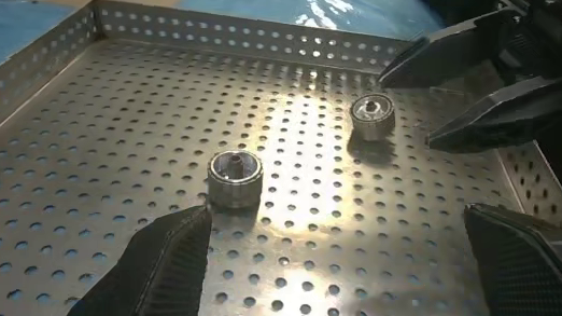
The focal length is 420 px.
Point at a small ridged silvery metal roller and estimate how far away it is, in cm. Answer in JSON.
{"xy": [235, 170], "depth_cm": 27.8}
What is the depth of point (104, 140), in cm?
32.5
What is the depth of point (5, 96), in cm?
33.1
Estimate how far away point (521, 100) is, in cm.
19.0
